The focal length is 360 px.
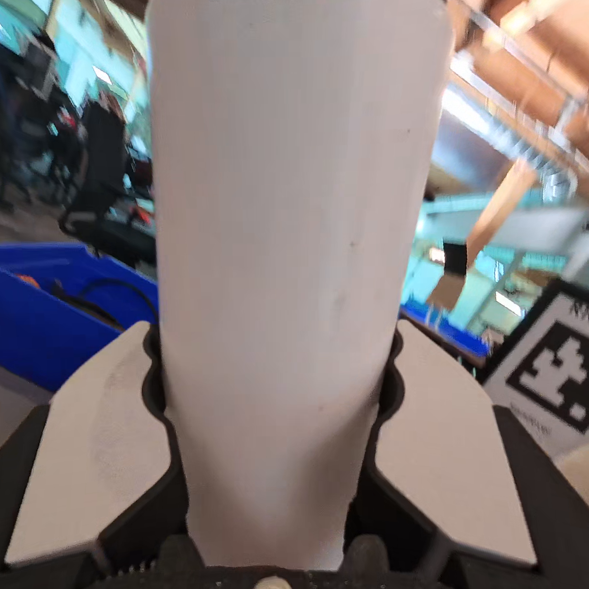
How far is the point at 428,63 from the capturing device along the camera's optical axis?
0.078 meters

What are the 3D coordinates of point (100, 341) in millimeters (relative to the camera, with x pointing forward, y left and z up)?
(339, 188, -48)

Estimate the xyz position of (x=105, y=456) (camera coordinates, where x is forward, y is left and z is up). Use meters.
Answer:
(0.068, 0.039, -0.033)

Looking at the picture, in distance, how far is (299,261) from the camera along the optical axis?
7.8cm

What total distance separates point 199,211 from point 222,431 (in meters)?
0.054

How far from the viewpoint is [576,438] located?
648 millimetres

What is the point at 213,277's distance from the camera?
81 mm

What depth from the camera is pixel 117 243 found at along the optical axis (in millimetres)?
1981

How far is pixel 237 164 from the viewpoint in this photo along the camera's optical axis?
0.243 ft

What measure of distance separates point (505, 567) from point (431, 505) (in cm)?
1.3

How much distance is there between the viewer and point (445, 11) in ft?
0.259

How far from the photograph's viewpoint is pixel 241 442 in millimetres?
90

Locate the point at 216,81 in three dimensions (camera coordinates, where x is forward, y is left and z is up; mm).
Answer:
(72, 14, 37)

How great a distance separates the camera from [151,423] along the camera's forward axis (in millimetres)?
76
